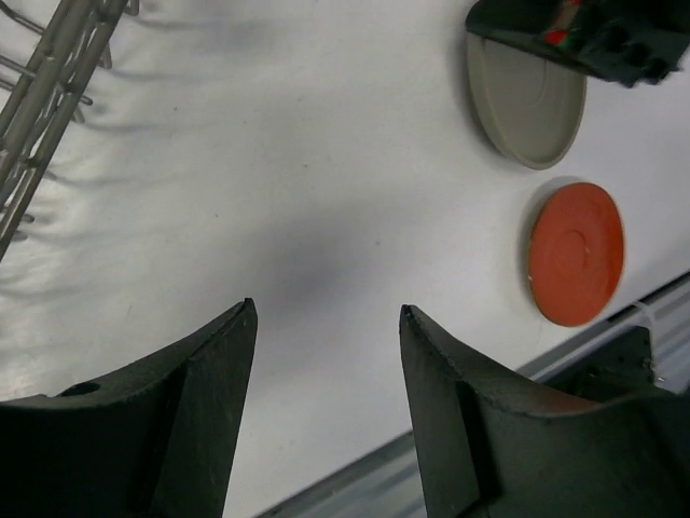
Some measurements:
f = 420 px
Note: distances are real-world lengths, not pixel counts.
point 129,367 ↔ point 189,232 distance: 145 mm
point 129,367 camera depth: 90 mm
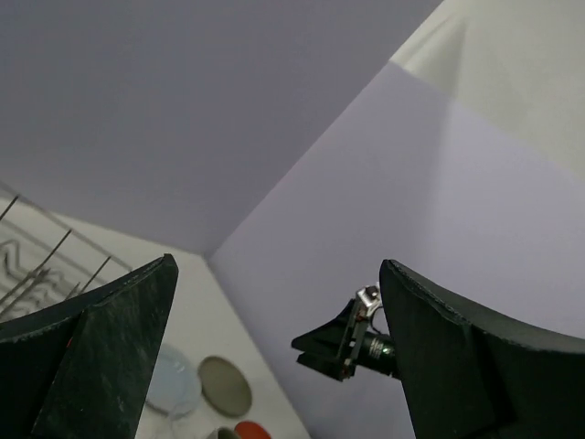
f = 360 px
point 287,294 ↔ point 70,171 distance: 632 mm
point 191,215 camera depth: 1052 mm
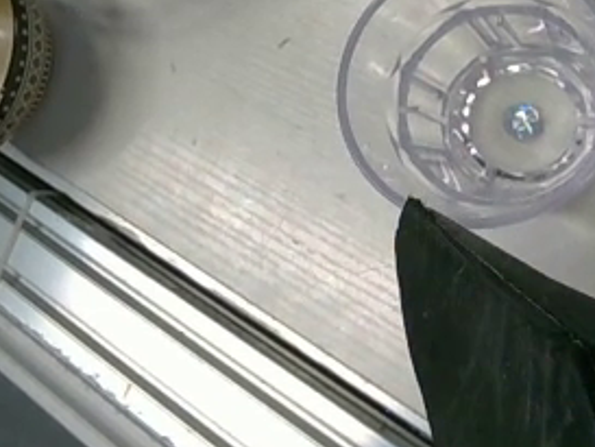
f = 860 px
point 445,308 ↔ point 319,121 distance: 257 mm
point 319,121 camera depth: 377 mm
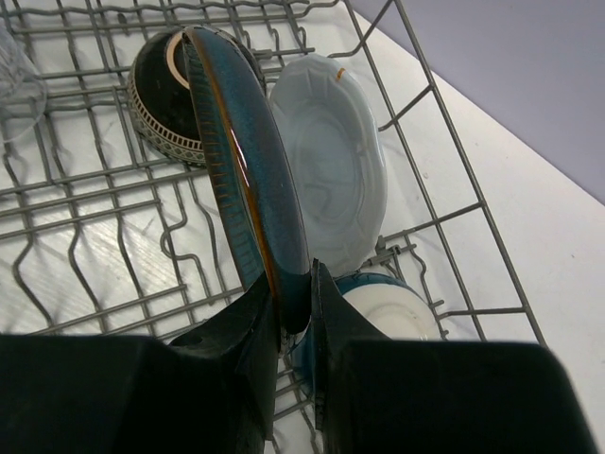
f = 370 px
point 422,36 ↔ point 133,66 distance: 291 mm
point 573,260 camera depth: 420 mm
